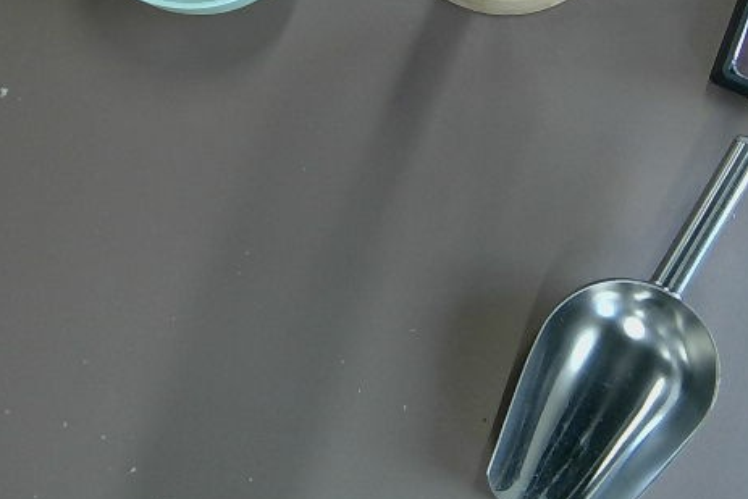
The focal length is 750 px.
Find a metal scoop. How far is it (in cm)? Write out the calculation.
Position in the image: (619, 377)
Endpoints: (585, 287), (716, 388)
Apparent size = √((716 − 585)² + (388 − 287)²) = 165 px
Physical size ≈ 8.4 cm
Distance = focal length × physical size / apparent size = 750 × 8.4 / 165 = 38.2 cm
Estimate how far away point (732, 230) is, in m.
0.445
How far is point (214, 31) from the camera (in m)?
0.454
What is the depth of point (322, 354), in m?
0.424
